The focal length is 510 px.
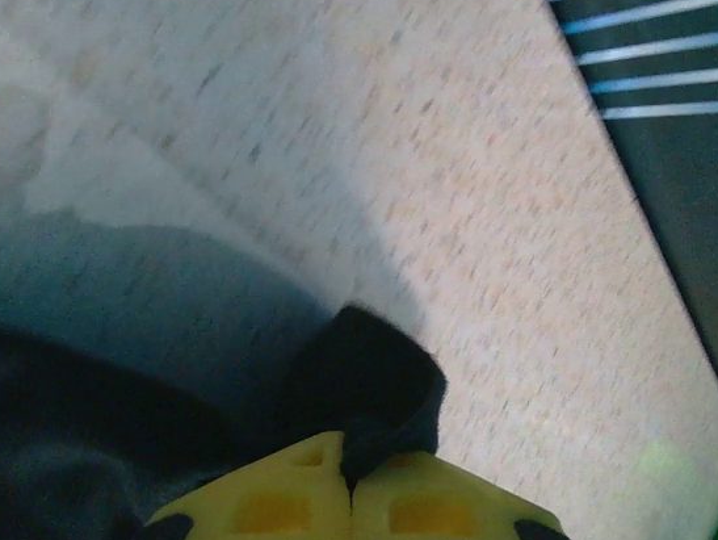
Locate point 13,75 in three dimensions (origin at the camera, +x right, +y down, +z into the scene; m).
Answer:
(-0.084, -0.047, 0.121)

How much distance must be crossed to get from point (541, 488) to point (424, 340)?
6.40 inches

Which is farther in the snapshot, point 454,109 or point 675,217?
point 675,217

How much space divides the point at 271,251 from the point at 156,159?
4.7 centimetres

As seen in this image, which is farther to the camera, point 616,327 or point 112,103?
point 616,327

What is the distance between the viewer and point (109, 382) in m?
0.147

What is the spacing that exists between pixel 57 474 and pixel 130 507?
2.5 cm

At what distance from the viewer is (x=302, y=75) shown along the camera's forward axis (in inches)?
6.54

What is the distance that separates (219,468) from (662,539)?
48.1cm

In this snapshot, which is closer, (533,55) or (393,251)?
(393,251)

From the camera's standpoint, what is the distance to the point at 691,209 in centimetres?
29.6

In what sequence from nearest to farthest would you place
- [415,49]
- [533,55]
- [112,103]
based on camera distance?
[112,103] → [415,49] → [533,55]

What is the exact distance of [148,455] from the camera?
15.3cm

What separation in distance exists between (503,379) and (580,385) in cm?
8.2

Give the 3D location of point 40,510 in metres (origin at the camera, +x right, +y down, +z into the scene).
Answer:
(-0.088, 0.066, 0.136)

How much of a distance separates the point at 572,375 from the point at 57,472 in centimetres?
27.5

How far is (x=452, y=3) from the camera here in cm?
19.7

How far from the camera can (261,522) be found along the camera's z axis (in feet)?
0.231

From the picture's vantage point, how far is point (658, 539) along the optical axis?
18.37 inches

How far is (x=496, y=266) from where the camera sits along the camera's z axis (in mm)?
246

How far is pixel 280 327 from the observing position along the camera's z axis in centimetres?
18.2

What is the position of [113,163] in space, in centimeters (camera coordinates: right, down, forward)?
(-6.8, -2.9, 13.9)

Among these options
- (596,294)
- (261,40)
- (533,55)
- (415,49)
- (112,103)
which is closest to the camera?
(112,103)
